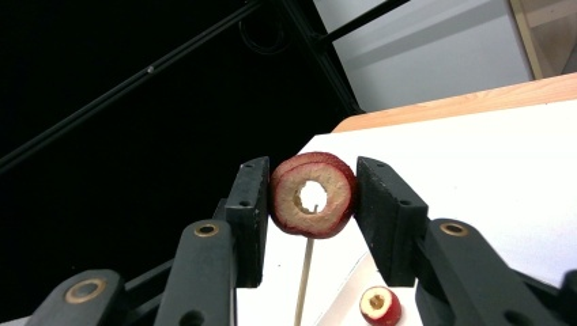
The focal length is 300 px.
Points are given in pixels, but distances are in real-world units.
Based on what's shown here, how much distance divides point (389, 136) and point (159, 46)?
1.20 m

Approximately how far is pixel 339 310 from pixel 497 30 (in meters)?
1.42

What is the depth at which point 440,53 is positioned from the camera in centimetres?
139.7

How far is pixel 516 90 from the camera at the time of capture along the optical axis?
397 millimetres

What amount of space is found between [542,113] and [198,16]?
1.43 meters

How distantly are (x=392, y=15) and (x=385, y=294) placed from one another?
1.55 m

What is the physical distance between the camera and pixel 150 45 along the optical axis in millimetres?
1272

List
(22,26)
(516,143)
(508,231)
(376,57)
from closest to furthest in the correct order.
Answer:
(508,231) < (516,143) < (22,26) < (376,57)

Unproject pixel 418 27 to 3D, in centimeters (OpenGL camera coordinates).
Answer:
(62.5, 64.9, -139.8)

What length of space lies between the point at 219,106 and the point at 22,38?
74.8cm

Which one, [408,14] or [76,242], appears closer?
[76,242]

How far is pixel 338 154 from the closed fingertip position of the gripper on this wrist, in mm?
416

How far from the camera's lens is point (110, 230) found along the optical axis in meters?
1.20

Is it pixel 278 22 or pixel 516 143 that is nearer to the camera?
pixel 516 143

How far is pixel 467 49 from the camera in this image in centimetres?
131.0

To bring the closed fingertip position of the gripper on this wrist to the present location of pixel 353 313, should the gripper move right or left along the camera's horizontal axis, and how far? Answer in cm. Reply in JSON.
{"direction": "right", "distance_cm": 4.7}

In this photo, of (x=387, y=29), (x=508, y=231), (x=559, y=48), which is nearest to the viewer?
(x=508, y=231)

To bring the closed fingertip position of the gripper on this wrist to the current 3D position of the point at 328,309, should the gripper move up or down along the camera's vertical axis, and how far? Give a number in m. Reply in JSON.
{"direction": "down", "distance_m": 0.114}

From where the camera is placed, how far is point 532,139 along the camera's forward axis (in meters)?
0.28

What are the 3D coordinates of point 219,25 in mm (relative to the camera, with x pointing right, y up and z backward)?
(-327, 673, -1425)

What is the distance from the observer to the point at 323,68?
1.56m

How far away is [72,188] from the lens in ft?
3.70

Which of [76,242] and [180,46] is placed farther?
[180,46]

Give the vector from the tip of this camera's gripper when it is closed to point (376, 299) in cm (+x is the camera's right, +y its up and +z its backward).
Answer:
(6.0, -9.7, -11.6)

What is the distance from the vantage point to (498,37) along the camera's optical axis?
1206 millimetres

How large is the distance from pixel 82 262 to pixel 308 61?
1.38 m

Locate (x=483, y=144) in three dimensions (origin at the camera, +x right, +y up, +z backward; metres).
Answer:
(0.214, 0.021, -0.320)
